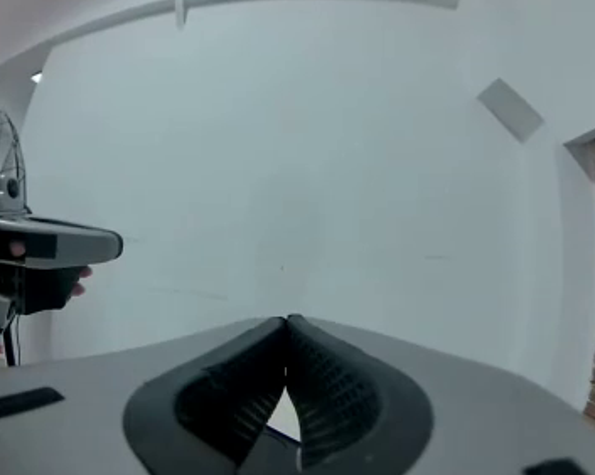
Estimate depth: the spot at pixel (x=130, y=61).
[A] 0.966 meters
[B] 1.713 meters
A
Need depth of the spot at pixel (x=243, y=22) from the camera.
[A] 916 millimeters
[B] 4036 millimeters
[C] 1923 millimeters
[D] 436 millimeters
A
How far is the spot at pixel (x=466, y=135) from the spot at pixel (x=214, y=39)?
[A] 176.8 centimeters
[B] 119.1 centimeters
B
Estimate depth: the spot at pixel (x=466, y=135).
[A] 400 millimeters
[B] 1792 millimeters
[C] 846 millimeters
C
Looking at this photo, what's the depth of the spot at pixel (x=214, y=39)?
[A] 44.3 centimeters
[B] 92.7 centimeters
B
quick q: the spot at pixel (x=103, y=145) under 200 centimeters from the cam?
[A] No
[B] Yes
B
